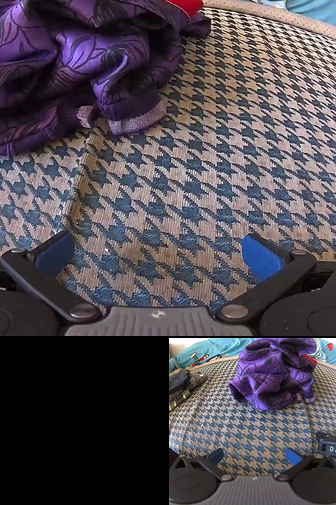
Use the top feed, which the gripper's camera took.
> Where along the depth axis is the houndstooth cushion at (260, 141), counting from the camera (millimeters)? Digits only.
227
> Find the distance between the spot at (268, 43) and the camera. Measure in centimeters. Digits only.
34.3
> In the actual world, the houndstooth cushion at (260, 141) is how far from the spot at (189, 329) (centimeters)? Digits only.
20.3
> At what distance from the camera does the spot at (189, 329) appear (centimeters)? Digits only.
5.0
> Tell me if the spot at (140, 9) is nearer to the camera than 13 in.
Yes.
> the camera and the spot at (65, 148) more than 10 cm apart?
Yes.
